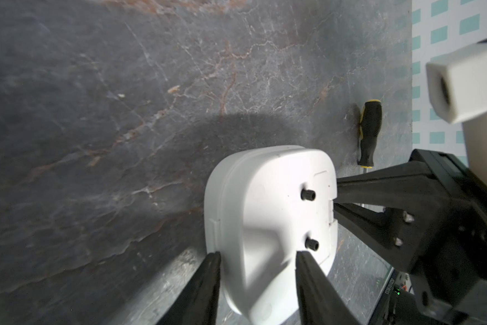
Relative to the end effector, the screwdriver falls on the right.
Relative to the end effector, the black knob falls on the right.
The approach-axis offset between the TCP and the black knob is two centimetres.
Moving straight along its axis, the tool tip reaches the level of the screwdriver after sixteen centimetres.
